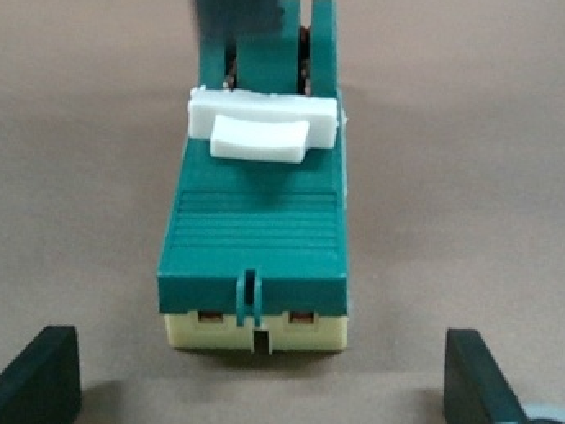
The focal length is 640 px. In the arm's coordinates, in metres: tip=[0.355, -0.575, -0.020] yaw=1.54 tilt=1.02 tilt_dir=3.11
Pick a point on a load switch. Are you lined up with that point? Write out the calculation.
Load switch: pixel (256, 228)
Spot straight below the gripper: (260, 368)
Offset right in the image: about 0.001 m
Offset up in the image: about 0.012 m
Image right, in the arm's axes = (cos(yaw), sin(yaw)) = (cos(1.54), sin(1.54)) = (0.031, 1.000)
Image up, in the arm's axes = (-sin(yaw), cos(yaw)) = (-1.000, 0.031)
Move = offset right * image right + offset up * image up = 0.001 * (0.031, 1.000) + 0.012 * (-1.000, 0.031) = (-0.012, 0.001) m
Goal = tip + move = (0.355, -0.575) + (-0.012, 0.001) = (0.343, -0.574) m
Distance to move = sqrt((-0.012)^2 + 0.001^2) = 0.012 m
Lined up (within 0.02 m)? 0.012 < 0.02, so yes
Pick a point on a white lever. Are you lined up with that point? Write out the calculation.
White lever: pixel (264, 126)
Spot straight below the gripper: (260, 368)
Offset right in the image: about 0.002 m
Offset up in the image: about 0.037 m
Image right, in the arm's axes = (cos(yaw), sin(yaw)) = (cos(1.54), sin(1.54)) = (0.031, 1.000)
Image up, in the arm's axes = (-sin(yaw), cos(yaw)) = (-1.000, 0.031)
Move = offset right * image right + offset up * image up = 0.002 * (0.031, 1.000) + 0.037 * (-1.000, 0.031) = (-0.037, 0.003) m
Goal = tip + move = (0.355, -0.575) + (-0.037, 0.003) = (0.318, -0.572) m
Distance to move = sqrt((-0.037)^2 + 0.003^2) = 0.037 m
Lined up (within 0.02 m)? 0.037 >= 0.02, so no
